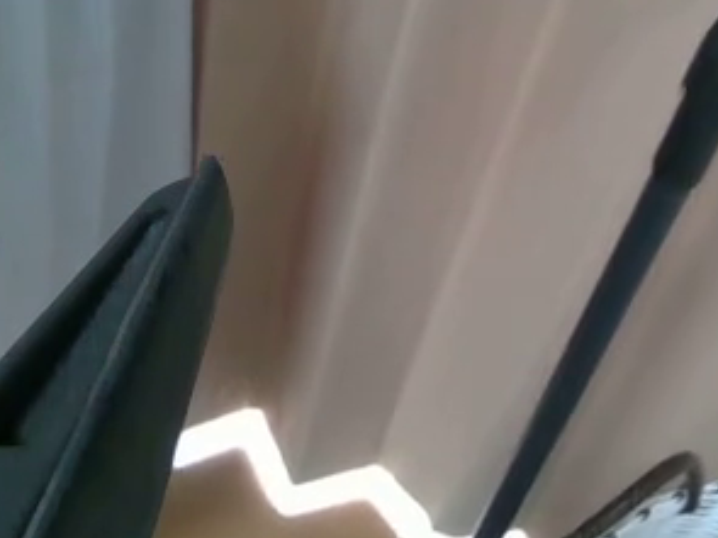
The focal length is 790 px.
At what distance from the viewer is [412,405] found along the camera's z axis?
2.708ft

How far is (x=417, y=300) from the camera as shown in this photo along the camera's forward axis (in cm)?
73.6

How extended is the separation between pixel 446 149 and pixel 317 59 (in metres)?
0.123

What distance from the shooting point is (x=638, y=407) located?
0.746 metres

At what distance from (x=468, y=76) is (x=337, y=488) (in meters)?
0.540

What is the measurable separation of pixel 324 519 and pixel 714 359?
0.482 m

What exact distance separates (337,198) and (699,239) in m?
0.308

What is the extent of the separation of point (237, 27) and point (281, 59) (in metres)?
0.040

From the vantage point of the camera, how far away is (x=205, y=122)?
0.685m

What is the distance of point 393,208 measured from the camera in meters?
0.681

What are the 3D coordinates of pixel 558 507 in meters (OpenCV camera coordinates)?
(0.222, 0.264, 0.865)

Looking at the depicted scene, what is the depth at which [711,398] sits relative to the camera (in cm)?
71.7

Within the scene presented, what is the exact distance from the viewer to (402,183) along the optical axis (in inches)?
26.16

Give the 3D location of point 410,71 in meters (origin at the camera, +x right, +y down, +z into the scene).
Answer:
(0.040, -0.151, 0.600)

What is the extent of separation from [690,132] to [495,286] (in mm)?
389

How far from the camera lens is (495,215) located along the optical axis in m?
0.659

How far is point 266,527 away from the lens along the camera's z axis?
0.918 m

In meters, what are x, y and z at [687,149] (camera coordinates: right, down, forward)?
(0.143, -0.052, 0.327)
